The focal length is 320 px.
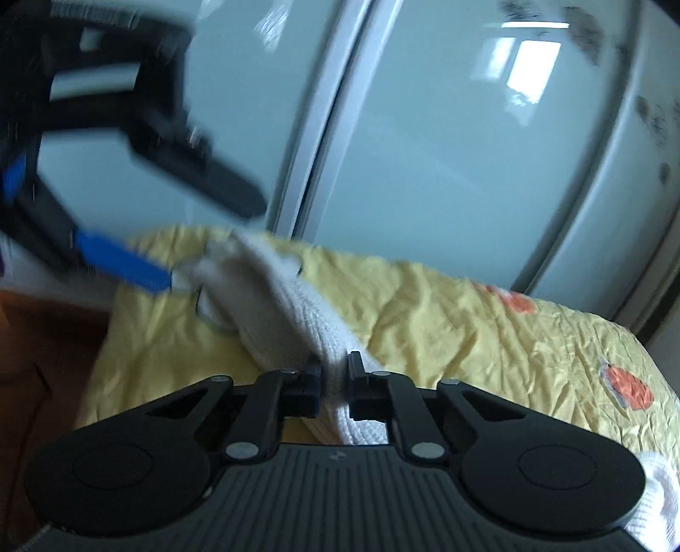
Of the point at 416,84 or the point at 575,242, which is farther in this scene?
the point at 575,242

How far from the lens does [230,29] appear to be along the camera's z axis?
35.5cm

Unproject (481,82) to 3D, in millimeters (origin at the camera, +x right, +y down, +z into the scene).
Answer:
(279, -385, 468)

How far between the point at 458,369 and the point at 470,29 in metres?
0.58

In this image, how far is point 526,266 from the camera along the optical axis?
30.83 inches

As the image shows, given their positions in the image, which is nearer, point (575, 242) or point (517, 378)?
point (517, 378)

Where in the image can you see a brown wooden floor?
[43, 340]

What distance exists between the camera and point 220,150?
48.7cm

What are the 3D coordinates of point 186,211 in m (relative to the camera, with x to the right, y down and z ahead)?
(-0.291, -0.141, 0.559)

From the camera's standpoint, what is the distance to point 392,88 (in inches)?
18.43

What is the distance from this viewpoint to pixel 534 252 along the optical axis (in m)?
0.76

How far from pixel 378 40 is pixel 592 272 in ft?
3.25

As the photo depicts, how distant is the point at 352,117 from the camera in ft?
1.57

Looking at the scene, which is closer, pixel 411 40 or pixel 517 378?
pixel 517 378

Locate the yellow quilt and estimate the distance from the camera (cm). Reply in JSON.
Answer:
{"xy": [489, 340], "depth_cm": 28.5}

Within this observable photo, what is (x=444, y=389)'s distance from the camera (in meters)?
0.08

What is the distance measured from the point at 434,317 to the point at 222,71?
1.567ft

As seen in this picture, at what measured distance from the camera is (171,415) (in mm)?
70

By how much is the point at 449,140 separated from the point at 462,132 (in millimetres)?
33
